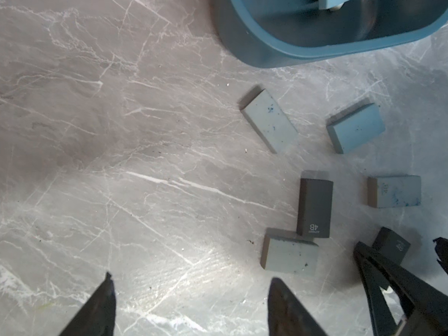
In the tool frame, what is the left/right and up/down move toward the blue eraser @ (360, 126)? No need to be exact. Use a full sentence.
To line the gripper up with the blue eraser @ (360, 126), it should move 14 cm right and 1 cm up.

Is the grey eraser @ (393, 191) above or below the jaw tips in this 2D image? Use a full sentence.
The grey eraser @ (393, 191) appears above the jaw tips in the 2D image.

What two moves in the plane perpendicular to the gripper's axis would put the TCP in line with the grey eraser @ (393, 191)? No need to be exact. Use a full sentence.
The alignment correction needed for the grey eraser @ (393, 191) in the tool frame is 17 cm right and 4 cm down.

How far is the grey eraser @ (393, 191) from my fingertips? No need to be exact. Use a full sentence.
Right now, the grey eraser @ (393, 191) is 21 cm from the gripper tips.

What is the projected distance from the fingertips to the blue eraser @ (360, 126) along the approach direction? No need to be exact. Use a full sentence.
Ignoring sideways offset, the blue eraser @ (360, 126) is ahead of the fingertips along the gripper's axis by 14 cm.

